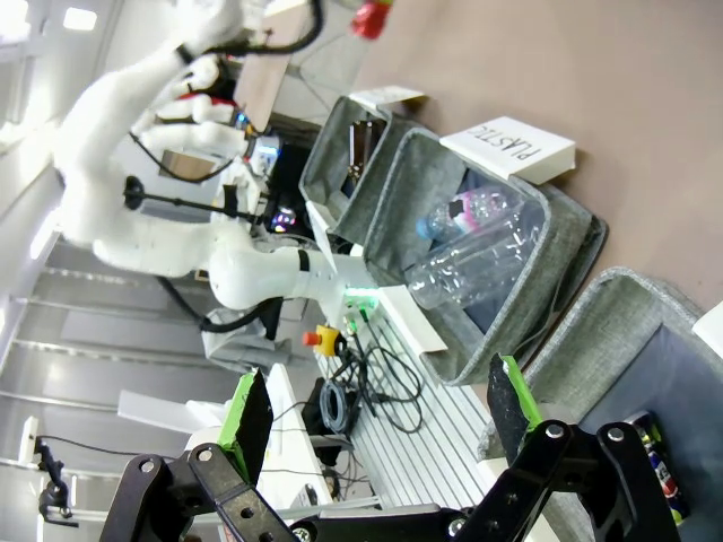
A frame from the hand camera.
The depth at point 403,387 is 84.0 cm.
From where the picture was taken, point 28,452 is about 39.3 cm away.
From where the picture was taken, point 704,283 is about 27.5 cm away.
The camera sees point 103,369 at a depth of 293.5 cm.
The image puts point 157,294 at a depth of 393.5 cm.
